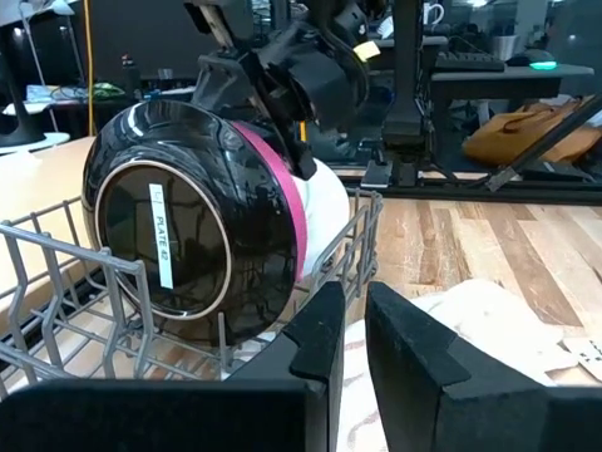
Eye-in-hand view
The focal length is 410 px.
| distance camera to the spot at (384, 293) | 3.7 in. |
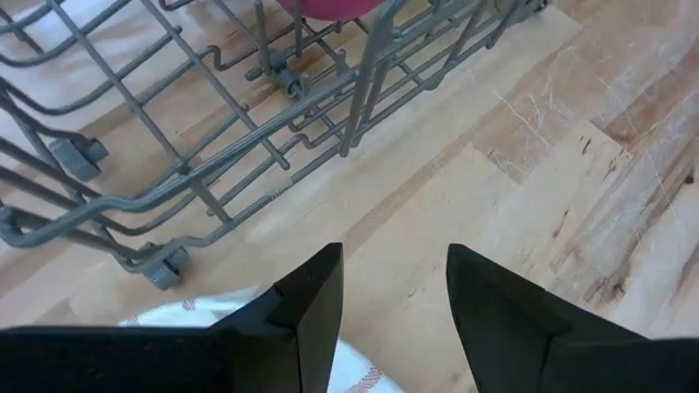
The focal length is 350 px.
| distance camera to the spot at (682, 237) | 9.2 in. |
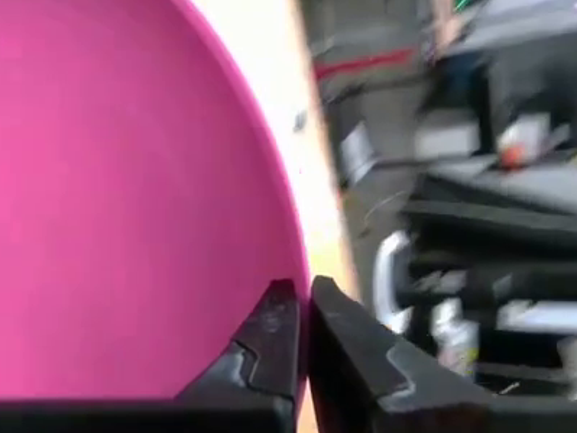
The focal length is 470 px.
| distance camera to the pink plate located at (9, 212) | 5.2 in. |
